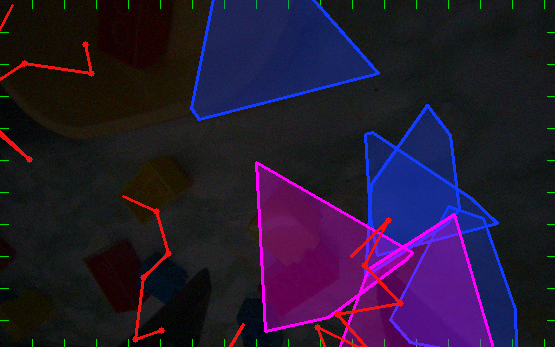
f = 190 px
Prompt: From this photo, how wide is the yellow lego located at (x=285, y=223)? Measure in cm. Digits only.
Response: 4.3

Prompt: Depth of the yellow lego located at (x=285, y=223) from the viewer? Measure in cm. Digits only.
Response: 12.6

